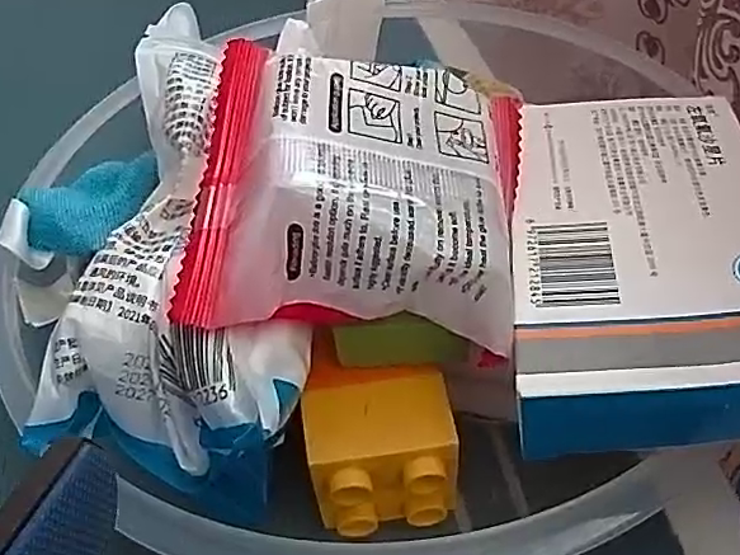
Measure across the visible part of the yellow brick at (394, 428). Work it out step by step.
Actual size ~ 3.2 cm
Endpoints: (304, 442), (454, 419)
Size in the image = sqrt((454 - 304)**2 + (442 - 419)**2) = 152 px
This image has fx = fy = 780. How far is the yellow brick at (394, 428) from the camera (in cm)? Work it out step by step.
Depth = focal length * actual size / size in the image = 780 * 3.2 / 152 = 16.4 cm
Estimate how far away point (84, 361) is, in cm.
14.1
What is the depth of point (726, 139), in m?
0.19
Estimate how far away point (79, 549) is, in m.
0.09
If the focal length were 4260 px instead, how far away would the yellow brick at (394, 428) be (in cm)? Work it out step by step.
Depth = focal length * actual size / size in the image = 4260 * 3.2 / 152 = 89.7 cm
